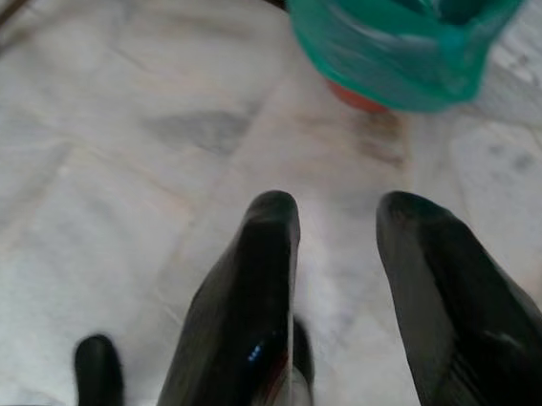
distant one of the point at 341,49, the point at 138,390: The point at 138,390.
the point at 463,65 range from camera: 0.453m.
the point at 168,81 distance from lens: 0.755m.
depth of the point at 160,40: 0.790m.
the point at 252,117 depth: 0.710m.
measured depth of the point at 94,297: 0.656m.
